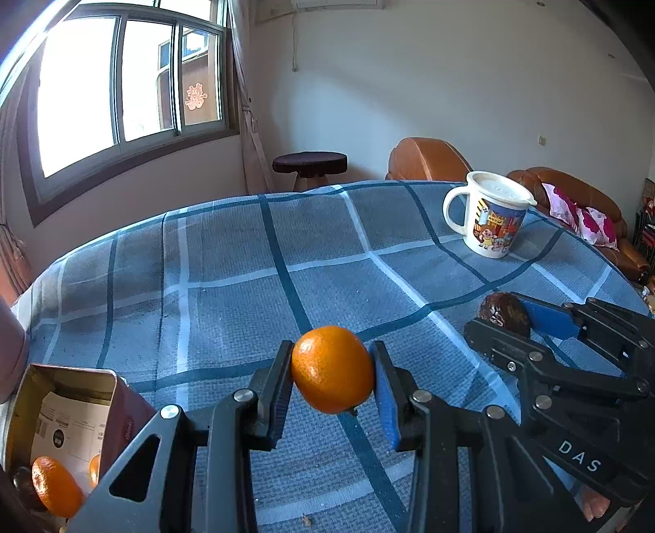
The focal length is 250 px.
Select the object that is smaller in real life: the cartoon mug or the round orange fruit seen at [333, 374]. the round orange fruit
In the picture, would the cartoon mug be moved right or left to get to the round orange fruit seen at [333, 374]? left
If a person carried the cartoon mug to the round orange fruit seen at [333, 374], would they be moving it farther from the camera or closer to the camera? closer
